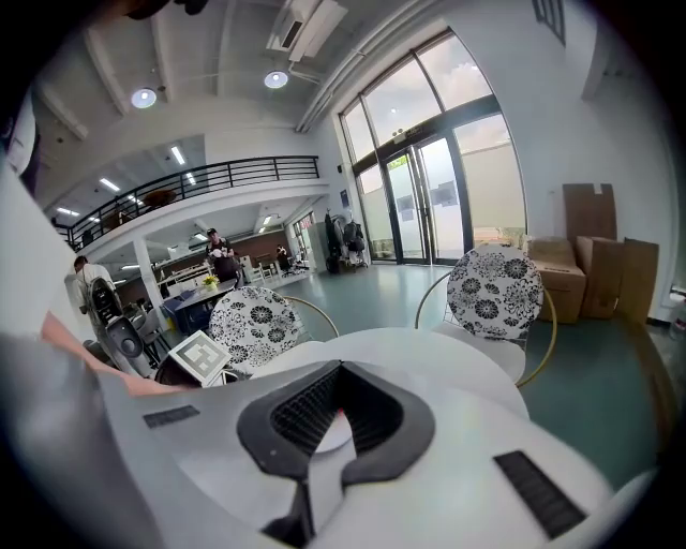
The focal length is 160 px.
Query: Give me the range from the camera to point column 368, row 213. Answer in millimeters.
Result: 3930
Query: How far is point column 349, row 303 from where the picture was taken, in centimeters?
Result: 231
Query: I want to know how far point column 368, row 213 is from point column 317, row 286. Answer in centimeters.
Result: 225
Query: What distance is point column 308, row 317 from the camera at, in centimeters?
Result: 213
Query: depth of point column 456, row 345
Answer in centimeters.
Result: 32
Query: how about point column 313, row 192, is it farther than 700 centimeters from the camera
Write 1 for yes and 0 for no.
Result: 0
